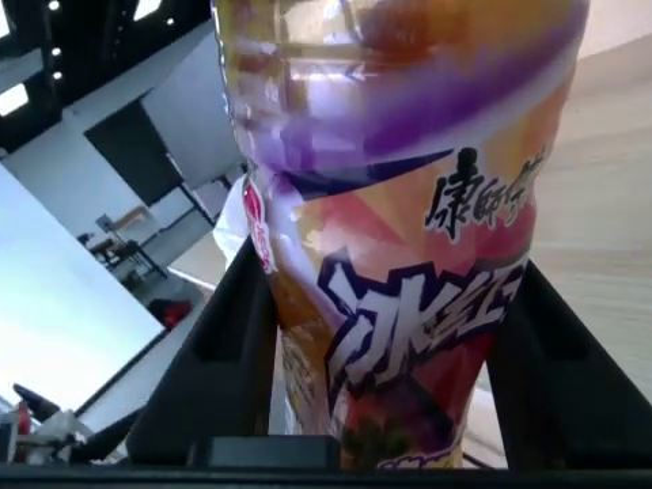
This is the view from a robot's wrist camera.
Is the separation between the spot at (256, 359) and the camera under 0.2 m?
yep
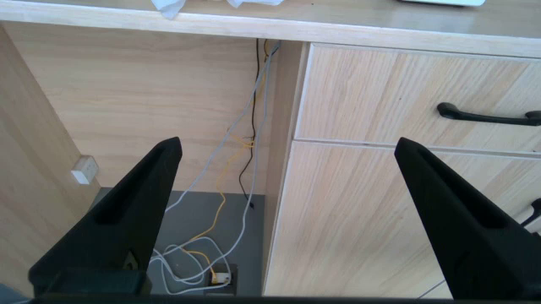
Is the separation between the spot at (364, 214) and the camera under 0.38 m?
nope
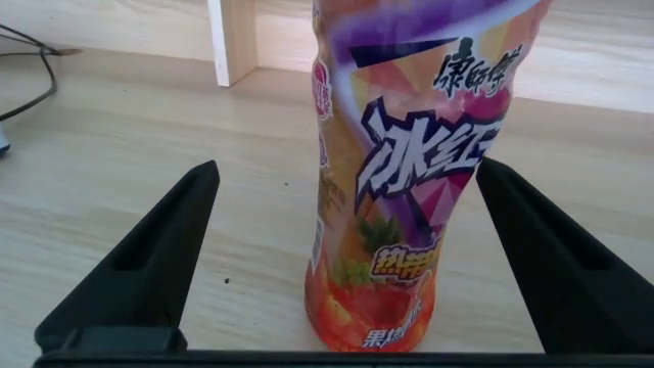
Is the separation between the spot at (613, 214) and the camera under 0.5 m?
yep
